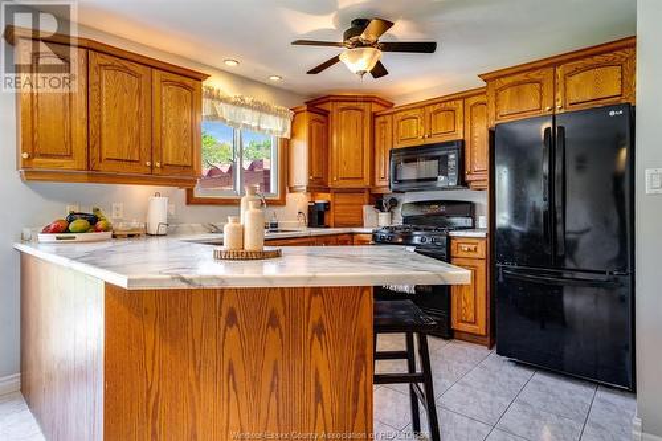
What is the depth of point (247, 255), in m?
1.317
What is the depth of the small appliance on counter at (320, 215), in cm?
414.8
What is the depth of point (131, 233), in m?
2.568
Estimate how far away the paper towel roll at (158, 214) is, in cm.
278.5
